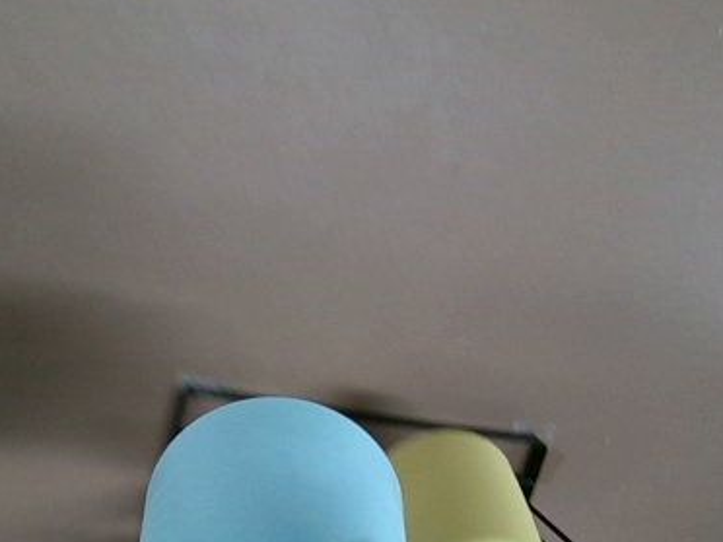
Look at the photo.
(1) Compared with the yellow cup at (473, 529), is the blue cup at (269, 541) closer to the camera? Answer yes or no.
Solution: Yes
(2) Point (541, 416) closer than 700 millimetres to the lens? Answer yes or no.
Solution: Yes
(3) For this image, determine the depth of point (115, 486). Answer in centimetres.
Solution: 39.0 centimetres
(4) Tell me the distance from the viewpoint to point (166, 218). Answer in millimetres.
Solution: 367 millimetres
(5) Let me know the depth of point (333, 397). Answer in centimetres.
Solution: 42.4 centimetres
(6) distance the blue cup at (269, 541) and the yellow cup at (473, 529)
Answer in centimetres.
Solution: 17.8 centimetres
